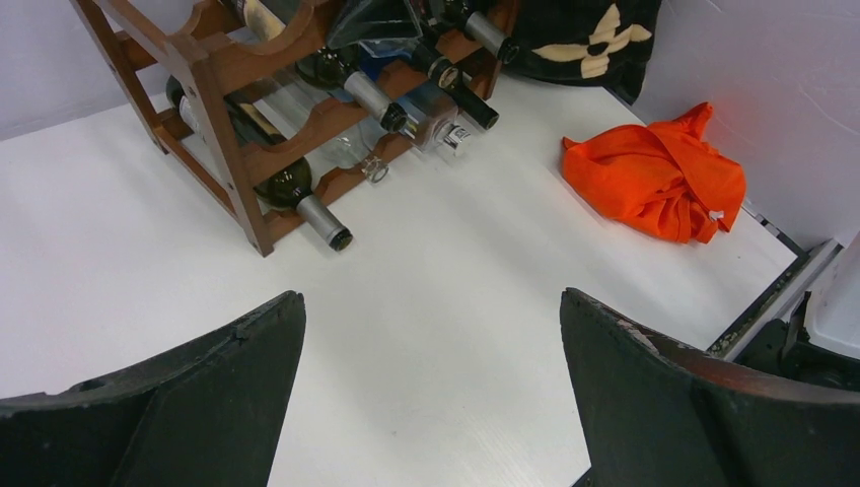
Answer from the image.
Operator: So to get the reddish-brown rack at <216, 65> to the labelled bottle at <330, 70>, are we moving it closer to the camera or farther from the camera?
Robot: farther
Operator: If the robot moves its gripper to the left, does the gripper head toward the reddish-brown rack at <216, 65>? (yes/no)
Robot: Yes
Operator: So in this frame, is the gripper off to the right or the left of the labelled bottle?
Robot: right
